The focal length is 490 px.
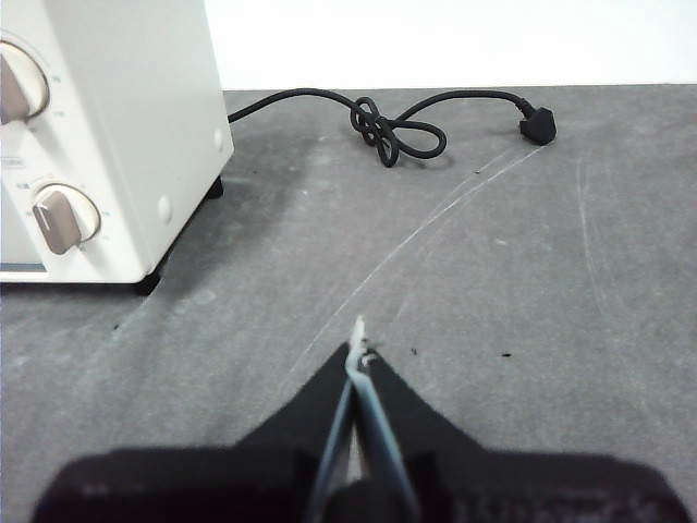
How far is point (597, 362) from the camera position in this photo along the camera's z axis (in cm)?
27.4

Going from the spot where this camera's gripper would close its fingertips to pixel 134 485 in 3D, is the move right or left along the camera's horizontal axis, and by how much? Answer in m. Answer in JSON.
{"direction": "left", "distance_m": 0.023}

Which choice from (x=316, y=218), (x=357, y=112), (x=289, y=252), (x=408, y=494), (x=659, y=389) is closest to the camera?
(x=408, y=494)

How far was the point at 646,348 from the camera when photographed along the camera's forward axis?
28.1cm

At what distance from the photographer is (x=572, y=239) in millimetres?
376

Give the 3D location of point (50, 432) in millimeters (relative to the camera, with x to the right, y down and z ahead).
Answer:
(-156, 88, 250)

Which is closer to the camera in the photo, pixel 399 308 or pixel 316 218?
pixel 399 308

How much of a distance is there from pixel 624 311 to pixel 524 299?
0.06 m

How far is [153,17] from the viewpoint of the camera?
1.008 feet

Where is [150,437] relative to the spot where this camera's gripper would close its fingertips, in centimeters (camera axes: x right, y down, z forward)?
(-10.3, 6.3, 11.2)

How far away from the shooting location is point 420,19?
2.149 ft

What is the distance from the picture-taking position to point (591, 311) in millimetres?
308

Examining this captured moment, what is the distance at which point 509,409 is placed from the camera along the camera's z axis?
0.825ft

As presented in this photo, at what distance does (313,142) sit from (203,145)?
7.34 inches

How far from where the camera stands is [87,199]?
0.27 m

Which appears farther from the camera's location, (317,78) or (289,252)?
(317,78)

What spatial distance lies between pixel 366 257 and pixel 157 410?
175mm

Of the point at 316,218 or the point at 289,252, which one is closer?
the point at 289,252

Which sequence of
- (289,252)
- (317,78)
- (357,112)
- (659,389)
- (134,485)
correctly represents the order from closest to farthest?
1. (134,485)
2. (659,389)
3. (289,252)
4. (357,112)
5. (317,78)

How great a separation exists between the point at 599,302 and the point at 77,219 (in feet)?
1.04

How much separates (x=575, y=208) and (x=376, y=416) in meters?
0.37

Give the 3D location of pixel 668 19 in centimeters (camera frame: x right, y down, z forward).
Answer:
(39.6, -30.7, 62.4)

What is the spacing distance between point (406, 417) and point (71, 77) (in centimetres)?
23.8

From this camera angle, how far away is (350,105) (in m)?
0.54

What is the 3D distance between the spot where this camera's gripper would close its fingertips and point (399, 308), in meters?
0.19

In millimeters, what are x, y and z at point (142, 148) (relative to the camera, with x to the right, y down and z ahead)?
(-129, -67, 297)

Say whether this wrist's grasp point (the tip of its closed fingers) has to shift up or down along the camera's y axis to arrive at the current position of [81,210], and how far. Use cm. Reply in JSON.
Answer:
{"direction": "up", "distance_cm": 5.3}
